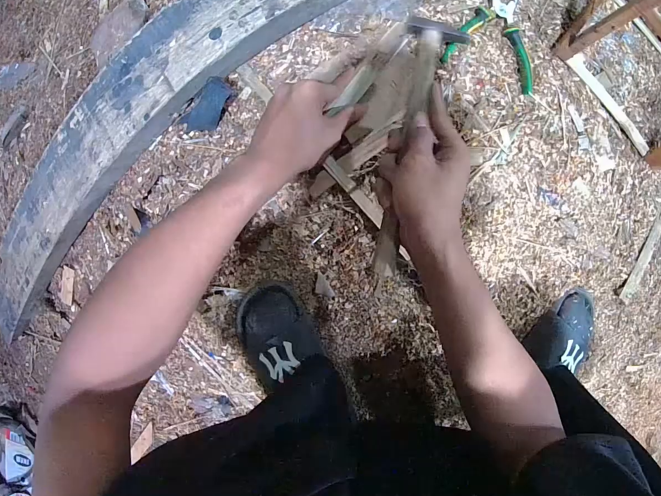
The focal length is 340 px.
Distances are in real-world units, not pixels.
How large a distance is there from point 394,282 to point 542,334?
0.254 m

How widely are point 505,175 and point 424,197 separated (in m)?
0.202

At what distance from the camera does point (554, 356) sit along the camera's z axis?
41.2 centimetres

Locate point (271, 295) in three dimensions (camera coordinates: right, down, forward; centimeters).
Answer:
(-8.2, 6.4, 46.6)

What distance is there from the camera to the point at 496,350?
0.269 metres

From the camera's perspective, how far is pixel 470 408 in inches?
11.37

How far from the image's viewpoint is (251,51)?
361 millimetres

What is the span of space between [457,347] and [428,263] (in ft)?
0.276

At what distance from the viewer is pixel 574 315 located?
41.7cm

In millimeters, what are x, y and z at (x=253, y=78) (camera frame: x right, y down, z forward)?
(-104, -213, 386)

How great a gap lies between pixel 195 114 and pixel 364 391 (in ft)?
1.532

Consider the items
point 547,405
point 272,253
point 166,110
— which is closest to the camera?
point 547,405

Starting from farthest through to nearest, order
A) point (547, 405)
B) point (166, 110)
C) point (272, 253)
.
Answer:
1. point (272, 253)
2. point (166, 110)
3. point (547, 405)

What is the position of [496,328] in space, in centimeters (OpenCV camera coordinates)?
(14.6, 7.1, 27.2)

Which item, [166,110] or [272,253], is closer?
[166,110]

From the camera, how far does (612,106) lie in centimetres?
33.8

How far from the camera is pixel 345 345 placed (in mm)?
492

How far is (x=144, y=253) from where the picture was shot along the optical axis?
233mm

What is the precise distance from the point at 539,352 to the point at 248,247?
0.464m

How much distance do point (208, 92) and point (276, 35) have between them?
0.349ft

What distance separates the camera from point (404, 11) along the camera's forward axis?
347 mm

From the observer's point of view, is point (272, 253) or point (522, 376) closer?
point (522, 376)
